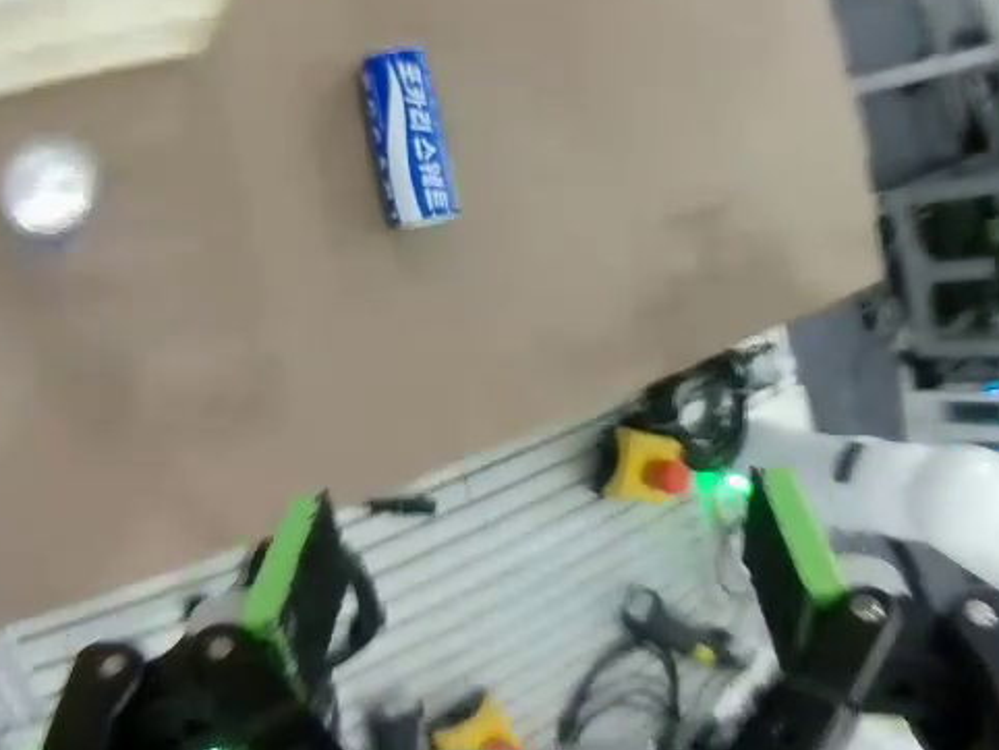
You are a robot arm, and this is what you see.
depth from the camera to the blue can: 537mm
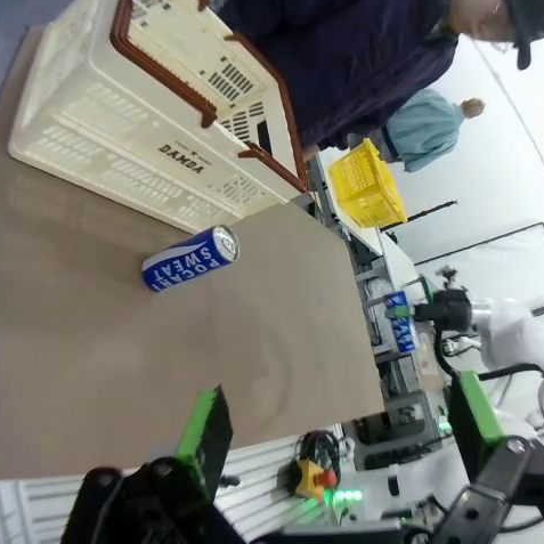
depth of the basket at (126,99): 354mm
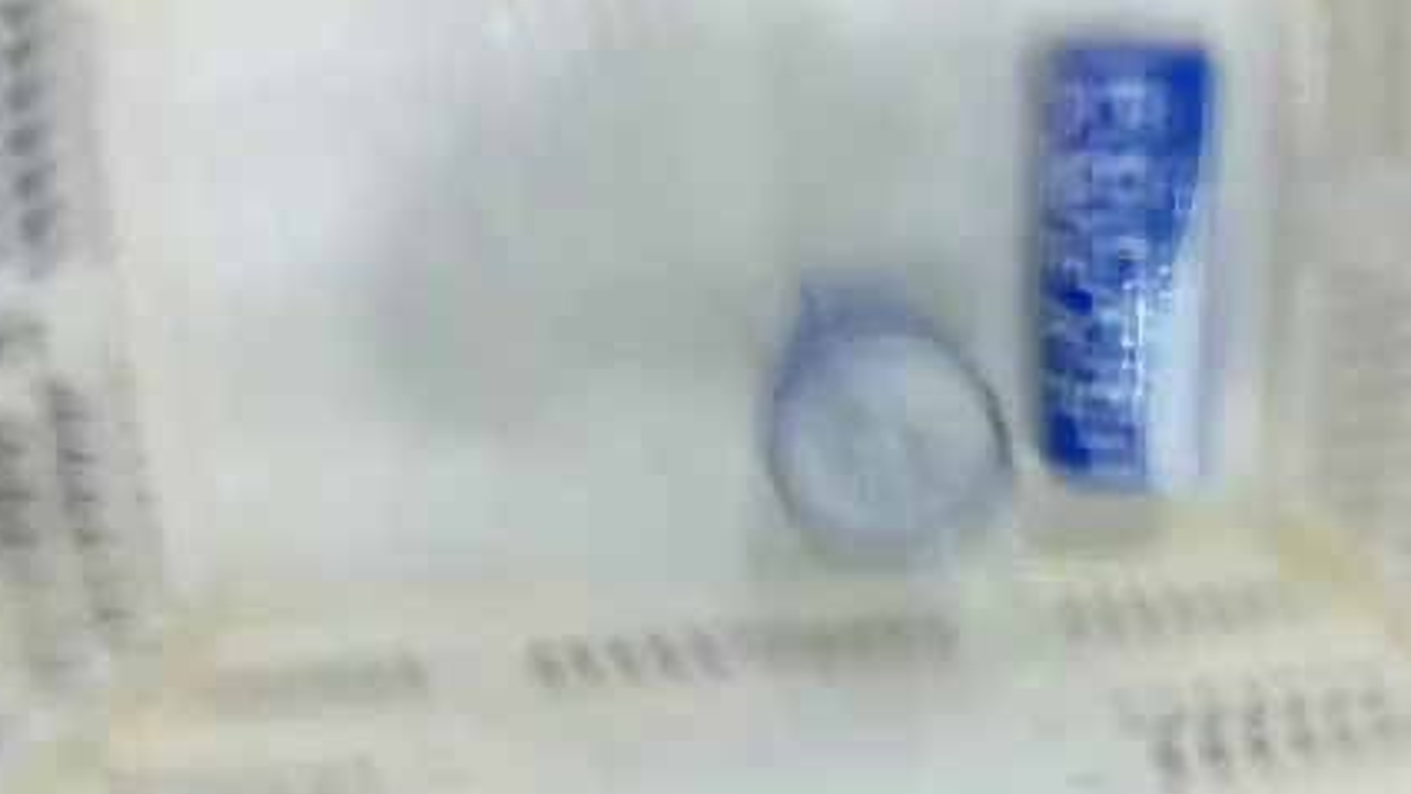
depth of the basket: 337mm
